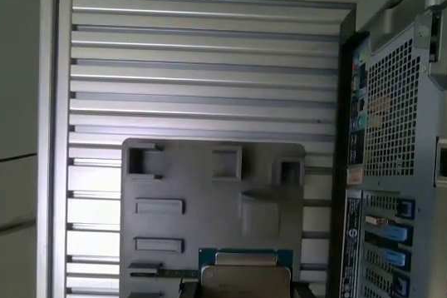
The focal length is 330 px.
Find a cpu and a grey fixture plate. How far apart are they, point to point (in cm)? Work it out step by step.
Cpu: pixel (245, 295), depth: about 15.5 cm
Grey fixture plate: pixel (202, 191), depth: about 39.1 cm
Offset across the image: about 6.1 cm
Depth offset = 39.1 - 15.5 = 23.6 cm
Distance = sqrt(offset across the image^2 + depth offset^2) = sqrt(6.1^2 + 23.6^2) = 24.4 cm
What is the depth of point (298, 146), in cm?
39.2
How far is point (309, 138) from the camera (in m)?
0.40
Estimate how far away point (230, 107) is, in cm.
39.5
